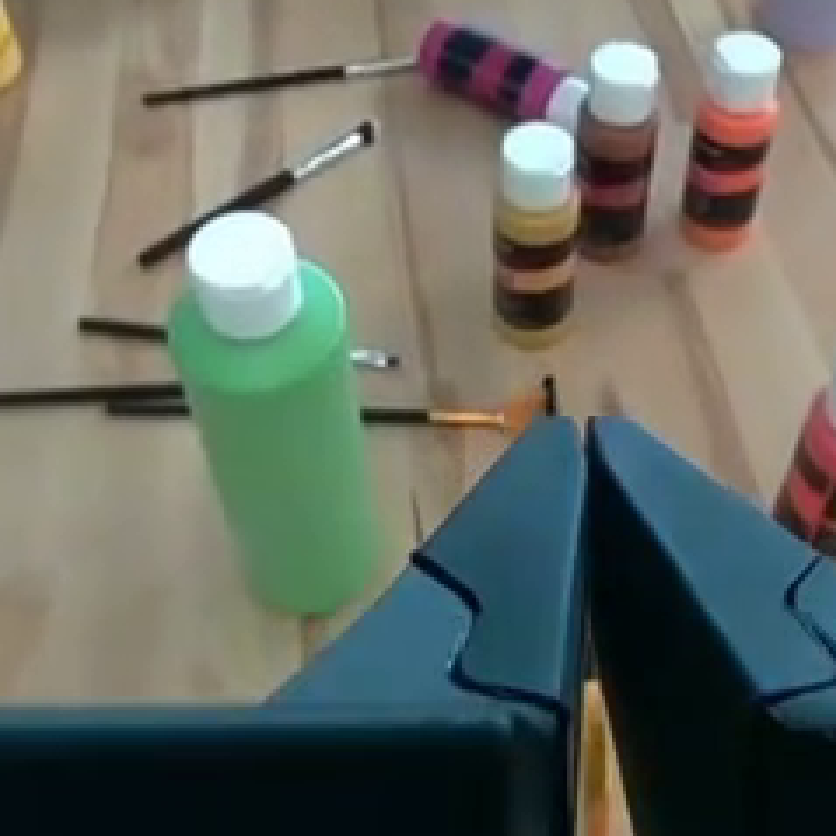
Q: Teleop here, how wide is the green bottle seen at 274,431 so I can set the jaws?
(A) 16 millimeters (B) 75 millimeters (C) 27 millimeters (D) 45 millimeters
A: D
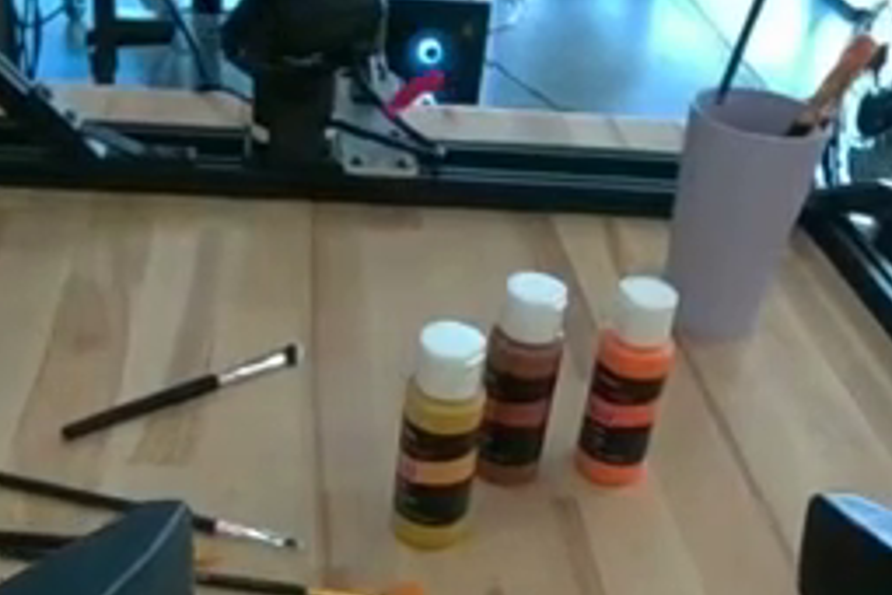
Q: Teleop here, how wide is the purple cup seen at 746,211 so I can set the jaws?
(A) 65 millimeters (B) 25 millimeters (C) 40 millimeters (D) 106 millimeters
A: A
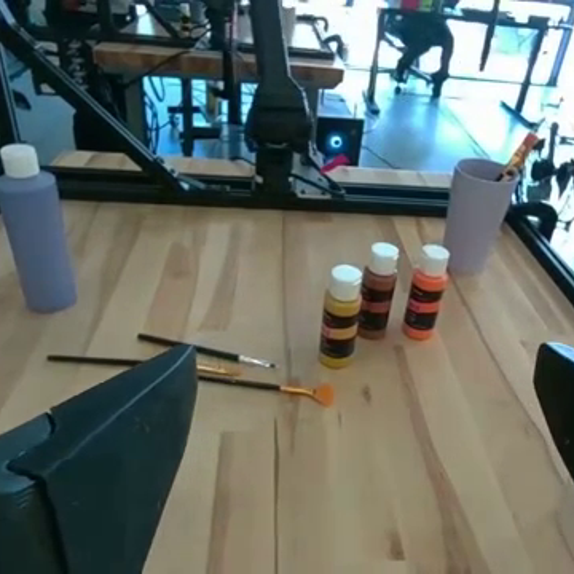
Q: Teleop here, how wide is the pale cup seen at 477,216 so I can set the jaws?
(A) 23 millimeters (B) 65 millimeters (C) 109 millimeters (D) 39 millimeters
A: B
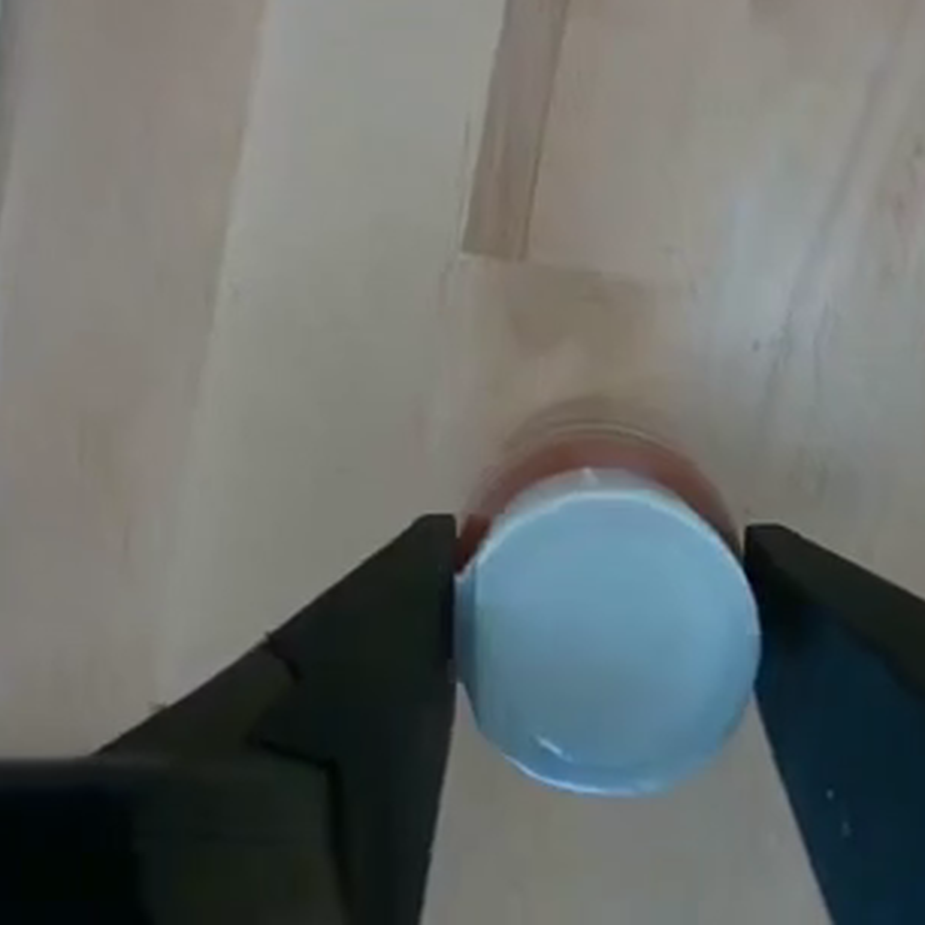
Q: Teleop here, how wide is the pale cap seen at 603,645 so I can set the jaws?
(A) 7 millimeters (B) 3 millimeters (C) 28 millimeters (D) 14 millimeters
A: C
